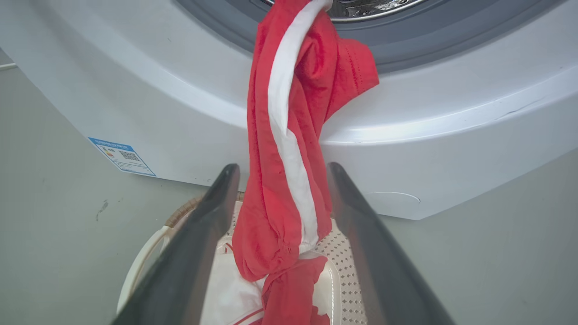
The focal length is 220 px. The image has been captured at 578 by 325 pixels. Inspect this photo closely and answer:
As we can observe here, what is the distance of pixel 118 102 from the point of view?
0.26 meters

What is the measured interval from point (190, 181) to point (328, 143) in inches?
11.71

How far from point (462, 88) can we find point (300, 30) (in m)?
0.17

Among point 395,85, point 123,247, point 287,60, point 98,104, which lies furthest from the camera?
point 123,247

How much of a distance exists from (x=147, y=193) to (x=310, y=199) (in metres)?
0.38

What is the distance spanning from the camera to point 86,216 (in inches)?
15.49

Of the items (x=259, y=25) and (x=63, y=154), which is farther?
(x=63, y=154)

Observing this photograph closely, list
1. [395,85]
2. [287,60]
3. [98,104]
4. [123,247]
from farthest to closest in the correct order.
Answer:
[123,247] > [98,104] > [395,85] > [287,60]

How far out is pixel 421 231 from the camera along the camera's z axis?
0.48 meters

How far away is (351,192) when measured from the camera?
8.6 centimetres

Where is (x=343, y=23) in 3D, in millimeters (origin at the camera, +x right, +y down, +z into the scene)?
(61, -144, 238)

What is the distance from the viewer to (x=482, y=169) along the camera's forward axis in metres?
0.28

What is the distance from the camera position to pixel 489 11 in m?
0.15

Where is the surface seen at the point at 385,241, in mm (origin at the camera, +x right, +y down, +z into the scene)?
(29, 26, 66)

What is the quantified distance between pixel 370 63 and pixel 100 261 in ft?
1.62

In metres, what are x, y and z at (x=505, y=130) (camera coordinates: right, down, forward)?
(0.219, -0.026, 0.214)

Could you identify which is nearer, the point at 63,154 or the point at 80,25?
the point at 80,25

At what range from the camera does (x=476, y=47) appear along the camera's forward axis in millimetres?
174

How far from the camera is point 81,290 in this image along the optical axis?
335 millimetres

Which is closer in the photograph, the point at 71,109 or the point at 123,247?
the point at 71,109

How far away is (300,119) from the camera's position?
0.20 metres

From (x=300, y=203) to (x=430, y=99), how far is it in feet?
0.56

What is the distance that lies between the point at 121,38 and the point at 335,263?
43.2 centimetres
